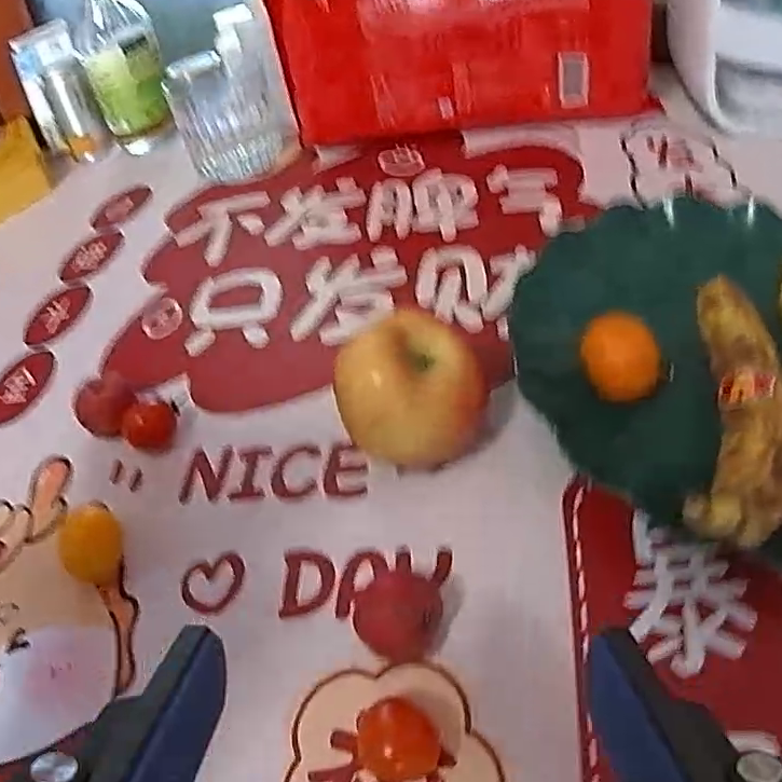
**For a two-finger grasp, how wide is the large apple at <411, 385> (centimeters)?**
About 6.1 cm.

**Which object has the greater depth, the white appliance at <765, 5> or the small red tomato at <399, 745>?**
The white appliance.

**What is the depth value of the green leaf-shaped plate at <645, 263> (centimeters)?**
About 33.5 cm.

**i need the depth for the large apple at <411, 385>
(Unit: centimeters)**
About 25.4 cm.

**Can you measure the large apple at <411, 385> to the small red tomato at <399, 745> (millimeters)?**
About 133 mm.

